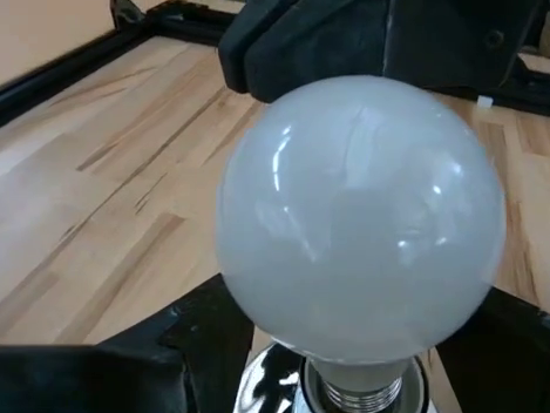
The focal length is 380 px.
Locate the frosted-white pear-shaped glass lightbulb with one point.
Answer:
[361,219]

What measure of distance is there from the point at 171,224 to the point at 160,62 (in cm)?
26.4

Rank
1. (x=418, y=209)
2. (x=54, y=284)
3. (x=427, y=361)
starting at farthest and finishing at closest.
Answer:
1. (x=54, y=284)
2. (x=427, y=361)
3. (x=418, y=209)

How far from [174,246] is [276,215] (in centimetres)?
19.8

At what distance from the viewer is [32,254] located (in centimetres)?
24.2

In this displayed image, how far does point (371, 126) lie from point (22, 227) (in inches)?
10.52

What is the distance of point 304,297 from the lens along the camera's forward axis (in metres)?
0.063

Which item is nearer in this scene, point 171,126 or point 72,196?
point 72,196

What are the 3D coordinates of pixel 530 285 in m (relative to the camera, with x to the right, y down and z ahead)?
(0.164, 0.051, 0.233)

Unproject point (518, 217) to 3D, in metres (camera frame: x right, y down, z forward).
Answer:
(0.186, 0.008, 0.279)

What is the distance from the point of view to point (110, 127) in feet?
1.142

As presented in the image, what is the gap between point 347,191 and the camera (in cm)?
6.2

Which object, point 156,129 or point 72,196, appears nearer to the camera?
point 72,196

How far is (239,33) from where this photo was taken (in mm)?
98

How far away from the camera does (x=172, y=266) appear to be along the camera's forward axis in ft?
0.780

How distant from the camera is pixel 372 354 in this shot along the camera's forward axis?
0.064 m

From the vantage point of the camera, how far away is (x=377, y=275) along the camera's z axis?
0.197 ft

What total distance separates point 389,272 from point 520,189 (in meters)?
0.307
